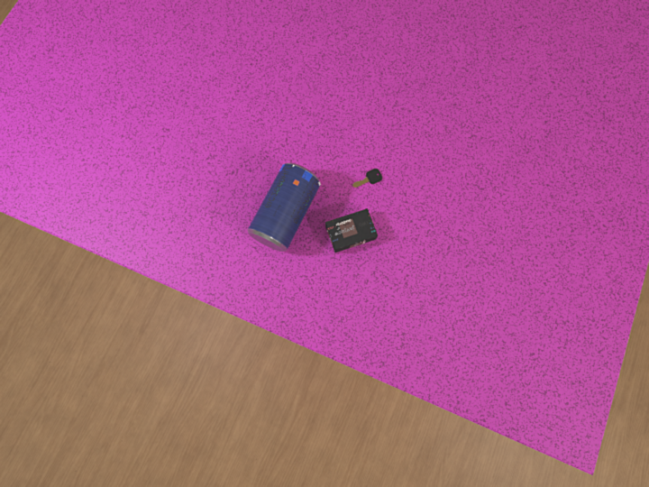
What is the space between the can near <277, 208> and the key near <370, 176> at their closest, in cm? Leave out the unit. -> 5.7
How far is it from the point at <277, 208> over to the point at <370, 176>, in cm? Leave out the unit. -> 17.3
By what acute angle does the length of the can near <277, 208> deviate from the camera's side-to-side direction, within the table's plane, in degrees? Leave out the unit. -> 64
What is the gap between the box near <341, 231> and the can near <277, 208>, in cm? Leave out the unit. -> 3.2
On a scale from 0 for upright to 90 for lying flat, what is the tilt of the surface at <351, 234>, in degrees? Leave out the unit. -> 90
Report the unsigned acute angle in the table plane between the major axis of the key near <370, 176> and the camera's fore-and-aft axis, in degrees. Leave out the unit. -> 63
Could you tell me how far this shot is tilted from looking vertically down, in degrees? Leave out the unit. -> 14
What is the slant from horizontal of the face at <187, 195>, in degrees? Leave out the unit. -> 0
